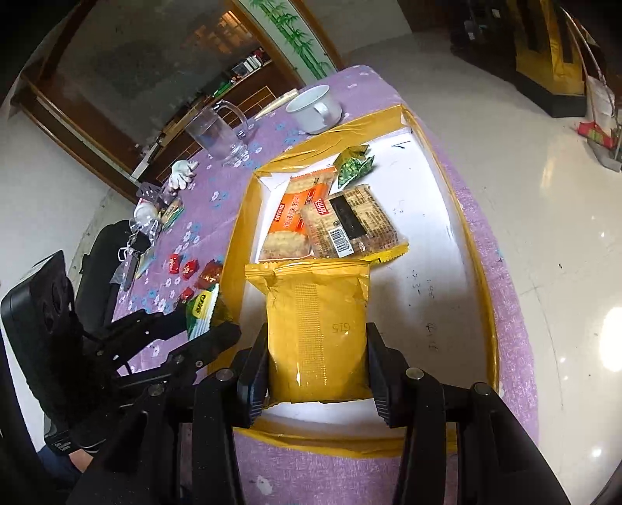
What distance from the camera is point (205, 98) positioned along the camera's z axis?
1.07 m

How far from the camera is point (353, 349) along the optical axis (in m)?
0.10

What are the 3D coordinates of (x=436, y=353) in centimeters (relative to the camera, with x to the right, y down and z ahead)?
(8.2, 6.0, 14.3)

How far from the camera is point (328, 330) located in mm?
101

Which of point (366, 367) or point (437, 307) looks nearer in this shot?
point (366, 367)

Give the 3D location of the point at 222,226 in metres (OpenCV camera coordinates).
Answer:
(-0.162, -0.070, 0.382)

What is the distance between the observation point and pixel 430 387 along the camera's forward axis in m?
0.07

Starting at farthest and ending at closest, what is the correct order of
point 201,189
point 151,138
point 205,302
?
point 151,138 → point 201,189 → point 205,302

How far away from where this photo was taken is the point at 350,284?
0.371 feet

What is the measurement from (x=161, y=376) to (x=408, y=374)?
0.12 metres

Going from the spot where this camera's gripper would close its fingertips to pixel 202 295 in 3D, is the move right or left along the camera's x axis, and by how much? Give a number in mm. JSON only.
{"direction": "left", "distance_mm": 77}

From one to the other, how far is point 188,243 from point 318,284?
16.11 inches

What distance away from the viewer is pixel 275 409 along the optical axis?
18.8 cm

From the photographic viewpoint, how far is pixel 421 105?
1.44 m

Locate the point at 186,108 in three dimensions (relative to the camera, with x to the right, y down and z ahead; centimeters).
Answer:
(-84.5, -102.5, 112.4)

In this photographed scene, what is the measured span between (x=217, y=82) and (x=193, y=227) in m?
1.21

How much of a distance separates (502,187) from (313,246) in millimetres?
1242

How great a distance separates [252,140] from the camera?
0.50 m

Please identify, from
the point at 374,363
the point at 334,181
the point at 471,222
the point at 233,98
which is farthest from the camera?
the point at 233,98

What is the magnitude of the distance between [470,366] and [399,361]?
8.4cm

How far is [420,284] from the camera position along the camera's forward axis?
0.17 m

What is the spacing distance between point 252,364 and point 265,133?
0.54 metres

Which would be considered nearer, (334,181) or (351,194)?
(351,194)

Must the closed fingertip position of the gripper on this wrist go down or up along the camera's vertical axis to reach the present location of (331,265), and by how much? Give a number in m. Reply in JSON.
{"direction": "up", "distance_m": 0.038}

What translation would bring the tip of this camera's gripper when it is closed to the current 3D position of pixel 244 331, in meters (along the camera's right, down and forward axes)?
(-0.081, 0.034, 0.119)

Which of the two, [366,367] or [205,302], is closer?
[366,367]

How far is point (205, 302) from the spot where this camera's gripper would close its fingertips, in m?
0.08
